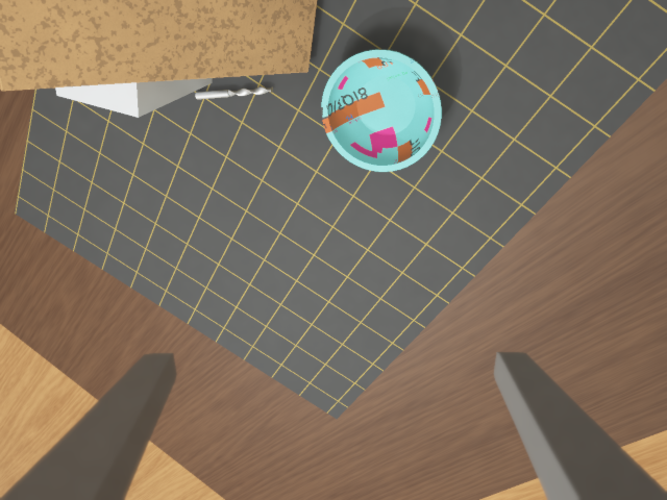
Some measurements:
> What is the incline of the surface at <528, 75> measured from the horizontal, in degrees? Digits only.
0
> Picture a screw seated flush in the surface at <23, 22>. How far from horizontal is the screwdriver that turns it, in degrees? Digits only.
33
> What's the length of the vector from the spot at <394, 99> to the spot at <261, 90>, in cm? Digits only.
9.9
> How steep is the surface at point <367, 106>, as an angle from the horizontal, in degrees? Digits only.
0
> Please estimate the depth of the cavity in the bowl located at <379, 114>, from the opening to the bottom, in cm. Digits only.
2.1
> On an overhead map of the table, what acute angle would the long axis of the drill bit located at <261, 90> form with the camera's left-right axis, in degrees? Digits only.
8
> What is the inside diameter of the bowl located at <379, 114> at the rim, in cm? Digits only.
7.1
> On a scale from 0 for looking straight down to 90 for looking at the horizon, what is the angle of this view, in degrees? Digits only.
35
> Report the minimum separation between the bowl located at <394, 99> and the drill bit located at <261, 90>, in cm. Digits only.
4.8
